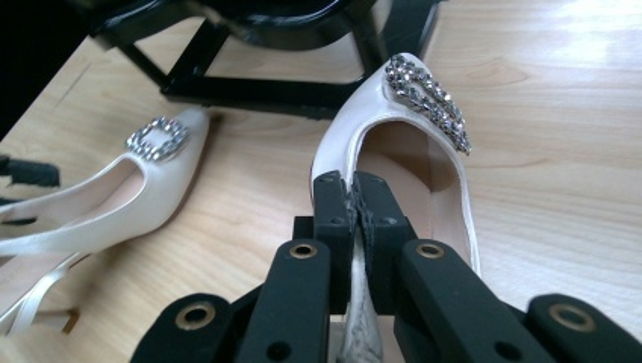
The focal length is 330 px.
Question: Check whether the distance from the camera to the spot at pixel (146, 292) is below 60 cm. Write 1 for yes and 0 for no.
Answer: 1

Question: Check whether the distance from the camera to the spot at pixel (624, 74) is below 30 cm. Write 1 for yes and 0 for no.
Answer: 1

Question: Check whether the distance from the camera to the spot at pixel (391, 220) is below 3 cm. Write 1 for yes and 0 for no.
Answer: 0

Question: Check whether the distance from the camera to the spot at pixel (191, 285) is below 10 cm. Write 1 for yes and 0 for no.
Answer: 0

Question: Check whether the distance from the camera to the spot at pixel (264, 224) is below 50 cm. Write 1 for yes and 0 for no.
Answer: 1

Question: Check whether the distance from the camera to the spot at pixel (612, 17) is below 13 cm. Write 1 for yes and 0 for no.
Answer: 0

